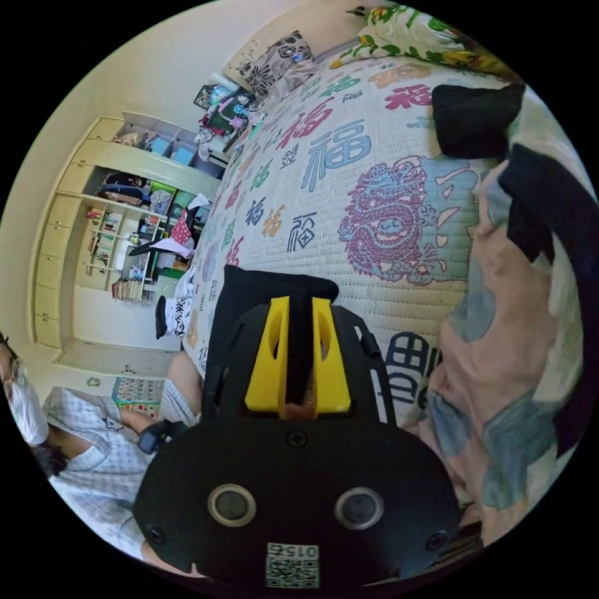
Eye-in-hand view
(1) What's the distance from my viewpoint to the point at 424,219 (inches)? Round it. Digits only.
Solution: 5
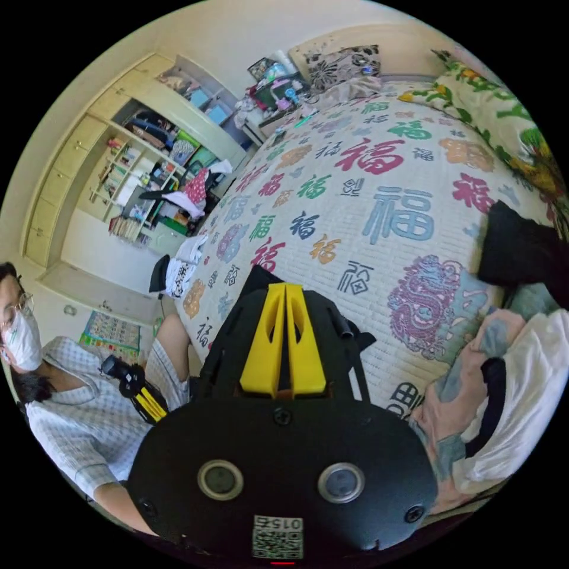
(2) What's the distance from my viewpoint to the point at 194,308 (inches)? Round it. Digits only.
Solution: 24
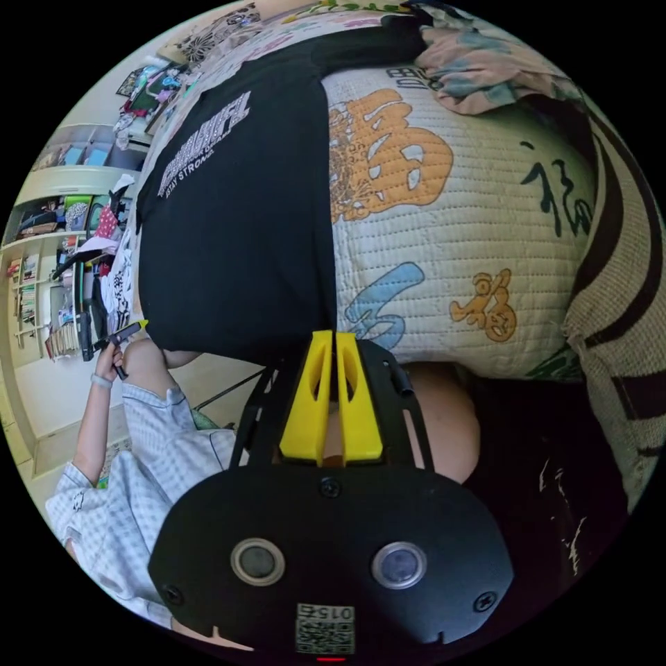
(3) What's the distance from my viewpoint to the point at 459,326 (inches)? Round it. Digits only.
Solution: 5
